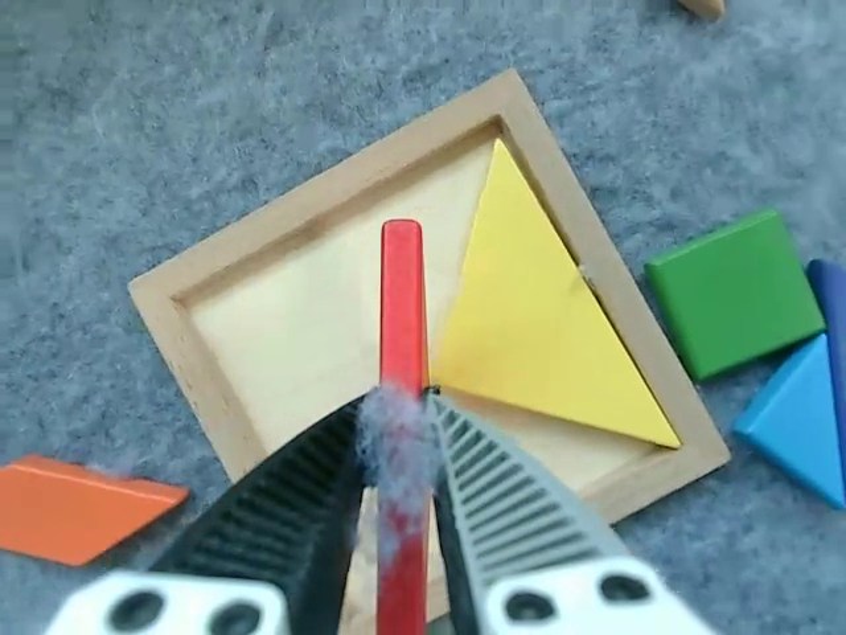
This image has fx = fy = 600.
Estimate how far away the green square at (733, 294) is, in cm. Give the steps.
Physical size ≈ 3.6 cm
Opposite edges: (667, 322), (801, 267)
Apparent size = √((801 - 667)² + (322 - 267)²) = 145 px
Distance from the camera = focal length · physical size / apparent size = 600 · 3.6 / 145 = 14.9 cm
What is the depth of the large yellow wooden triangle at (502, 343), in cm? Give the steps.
Physical size ≈ 4.6 cm
Opposite edges: (438, 381), (589, 292)
Apparent size = √((589 - 438)² + (381 - 292)²) = 175 px
Distance from the camera = focal length · physical size / apparent size = 600 · 4.6 / 175 = 15.8 cm
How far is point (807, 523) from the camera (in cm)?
16.3
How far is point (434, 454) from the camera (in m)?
0.111
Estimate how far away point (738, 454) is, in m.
0.164
